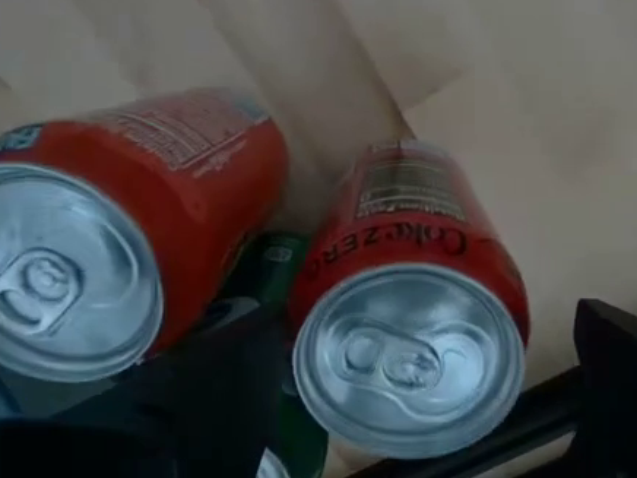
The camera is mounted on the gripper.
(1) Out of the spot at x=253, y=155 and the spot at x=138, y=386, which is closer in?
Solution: the spot at x=138, y=386
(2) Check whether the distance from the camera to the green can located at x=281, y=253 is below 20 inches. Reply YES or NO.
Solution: YES
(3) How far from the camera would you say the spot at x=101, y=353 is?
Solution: approx. 4.6 inches
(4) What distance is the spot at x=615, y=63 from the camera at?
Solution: approx. 7.1 inches
